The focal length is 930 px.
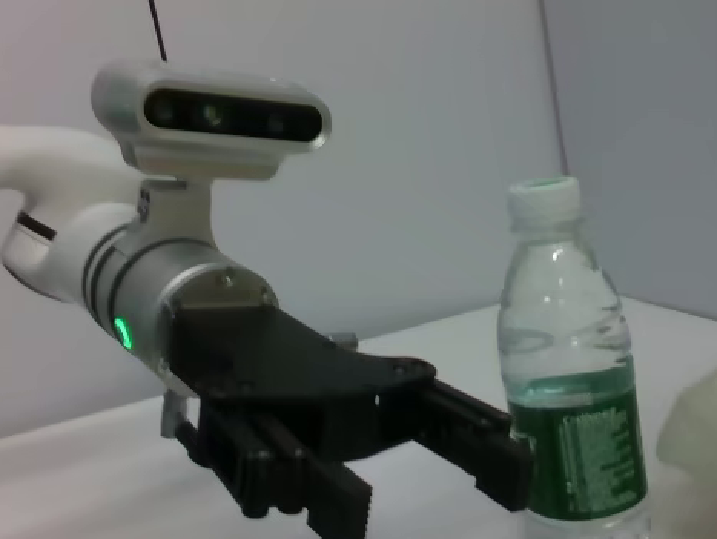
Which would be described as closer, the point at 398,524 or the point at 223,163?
the point at 223,163

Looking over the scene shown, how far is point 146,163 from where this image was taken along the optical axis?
386 mm

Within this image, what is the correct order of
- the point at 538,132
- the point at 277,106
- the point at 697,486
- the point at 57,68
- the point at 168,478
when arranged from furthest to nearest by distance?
the point at 538,132, the point at 57,68, the point at 168,478, the point at 697,486, the point at 277,106

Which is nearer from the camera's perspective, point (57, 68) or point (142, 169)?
point (142, 169)

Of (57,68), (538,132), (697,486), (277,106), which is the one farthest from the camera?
(538,132)

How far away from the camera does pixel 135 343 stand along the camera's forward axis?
39.9 cm

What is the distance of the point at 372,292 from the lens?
34.94 inches

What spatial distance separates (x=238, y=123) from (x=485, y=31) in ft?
1.779

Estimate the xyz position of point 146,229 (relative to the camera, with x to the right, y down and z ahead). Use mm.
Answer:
(-93, -18, 416)

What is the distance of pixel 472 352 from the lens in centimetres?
76.7

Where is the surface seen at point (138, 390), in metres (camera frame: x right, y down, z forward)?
(-0.192, 0.107, 0.835)

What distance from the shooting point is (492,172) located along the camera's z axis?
89.0 centimetres

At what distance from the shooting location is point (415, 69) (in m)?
0.860

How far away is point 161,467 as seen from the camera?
2.107 feet

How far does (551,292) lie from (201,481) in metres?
0.303

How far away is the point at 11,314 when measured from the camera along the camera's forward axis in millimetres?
794

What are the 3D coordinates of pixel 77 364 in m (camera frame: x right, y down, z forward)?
(-0.239, 0.081, 0.817)

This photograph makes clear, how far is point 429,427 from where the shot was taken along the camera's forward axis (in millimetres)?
333

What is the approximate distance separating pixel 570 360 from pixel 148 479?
33.9 cm

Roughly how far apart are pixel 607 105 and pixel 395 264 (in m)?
0.244

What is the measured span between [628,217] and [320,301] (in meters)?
0.294

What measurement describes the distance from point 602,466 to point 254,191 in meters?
0.514

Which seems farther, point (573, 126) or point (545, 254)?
point (573, 126)
